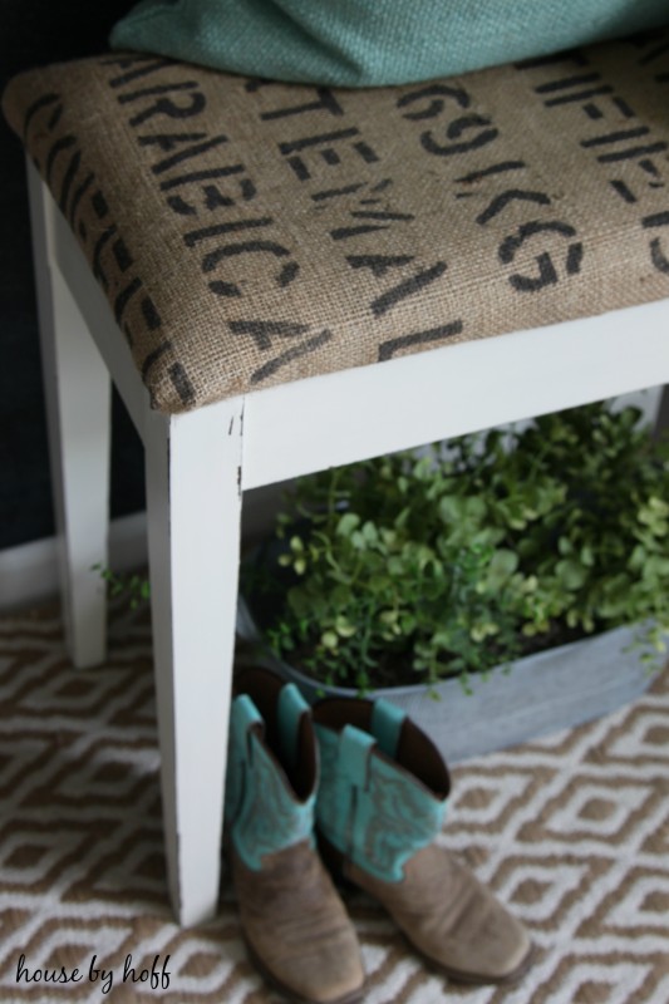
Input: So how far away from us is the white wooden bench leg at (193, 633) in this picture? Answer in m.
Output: about 1.26 m
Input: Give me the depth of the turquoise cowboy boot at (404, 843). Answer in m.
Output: about 1.45 m
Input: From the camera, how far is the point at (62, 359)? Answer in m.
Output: about 1.47 m
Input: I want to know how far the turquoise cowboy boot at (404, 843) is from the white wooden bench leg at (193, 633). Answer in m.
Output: about 0.30 m
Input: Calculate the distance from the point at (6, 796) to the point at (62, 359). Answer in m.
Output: about 0.39 m
